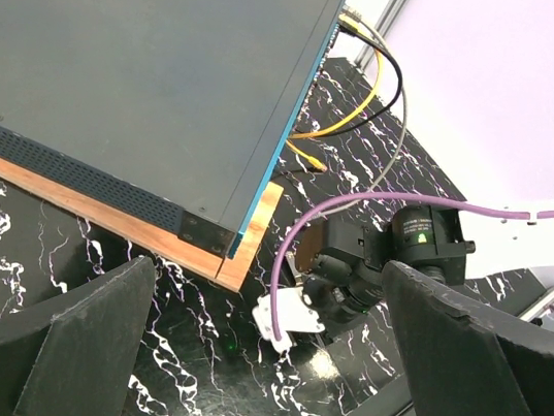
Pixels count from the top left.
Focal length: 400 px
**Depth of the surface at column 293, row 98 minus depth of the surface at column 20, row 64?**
About 0.079m

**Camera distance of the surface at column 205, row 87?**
About 0.357m

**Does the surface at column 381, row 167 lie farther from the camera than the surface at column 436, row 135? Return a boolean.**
False

